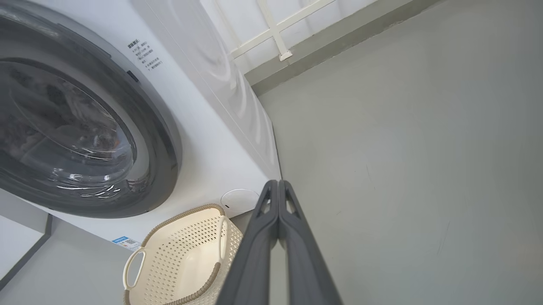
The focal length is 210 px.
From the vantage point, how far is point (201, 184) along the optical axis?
1.663ft

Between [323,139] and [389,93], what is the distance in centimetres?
26.0

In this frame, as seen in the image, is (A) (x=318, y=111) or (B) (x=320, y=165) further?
(A) (x=318, y=111)

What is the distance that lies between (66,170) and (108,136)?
0.415ft

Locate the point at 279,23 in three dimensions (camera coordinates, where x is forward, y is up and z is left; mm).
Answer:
(997, 625, -41)

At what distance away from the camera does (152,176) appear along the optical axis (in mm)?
419

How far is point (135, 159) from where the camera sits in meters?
0.412

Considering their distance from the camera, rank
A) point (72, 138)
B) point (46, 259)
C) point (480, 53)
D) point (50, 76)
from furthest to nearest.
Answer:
point (46, 259) → point (480, 53) → point (72, 138) → point (50, 76)

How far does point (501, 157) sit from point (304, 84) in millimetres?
716

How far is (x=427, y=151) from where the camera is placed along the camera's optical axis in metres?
0.476

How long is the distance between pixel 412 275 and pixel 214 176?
432 mm

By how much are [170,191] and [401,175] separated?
521 millimetres

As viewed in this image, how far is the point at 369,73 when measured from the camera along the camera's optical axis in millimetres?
782

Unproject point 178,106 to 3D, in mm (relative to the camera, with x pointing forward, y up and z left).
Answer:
(372, 81, 168)

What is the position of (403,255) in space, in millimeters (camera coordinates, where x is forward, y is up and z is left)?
(367, -189, -238)

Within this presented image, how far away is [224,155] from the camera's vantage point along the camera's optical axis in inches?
17.88

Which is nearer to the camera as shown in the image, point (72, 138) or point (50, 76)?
point (50, 76)

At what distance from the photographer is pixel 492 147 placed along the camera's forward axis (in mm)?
409

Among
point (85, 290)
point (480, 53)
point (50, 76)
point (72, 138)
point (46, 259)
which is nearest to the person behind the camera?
point (50, 76)

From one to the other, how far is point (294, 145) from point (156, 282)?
22.21 inches

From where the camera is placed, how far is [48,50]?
0.877 ft

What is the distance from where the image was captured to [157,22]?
0.316 metres

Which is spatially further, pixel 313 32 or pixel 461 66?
pixel 313 32
